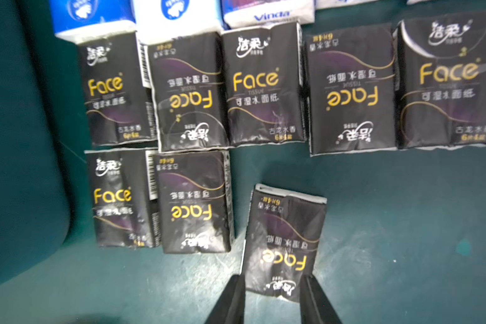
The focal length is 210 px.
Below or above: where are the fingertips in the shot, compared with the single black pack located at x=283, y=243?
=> Below
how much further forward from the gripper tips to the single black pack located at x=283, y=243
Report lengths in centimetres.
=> Roughly 3.6 cm
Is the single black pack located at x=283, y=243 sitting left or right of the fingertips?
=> Right
